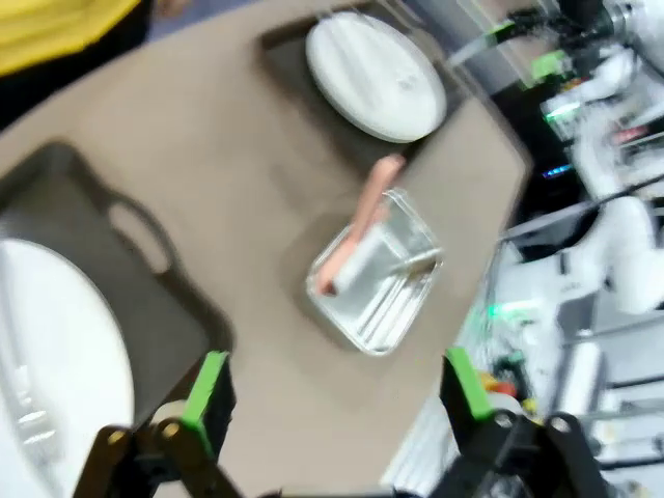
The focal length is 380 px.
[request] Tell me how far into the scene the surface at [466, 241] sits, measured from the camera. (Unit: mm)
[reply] ~603 millimetres
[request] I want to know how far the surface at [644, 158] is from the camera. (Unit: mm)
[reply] ~1929 millimetres
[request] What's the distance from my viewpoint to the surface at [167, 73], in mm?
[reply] ~405 millimetres
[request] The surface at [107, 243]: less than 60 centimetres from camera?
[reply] yes
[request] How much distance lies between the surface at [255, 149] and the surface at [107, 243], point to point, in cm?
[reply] ~20.9 centimetres
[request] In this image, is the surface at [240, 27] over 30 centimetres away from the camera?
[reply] yes
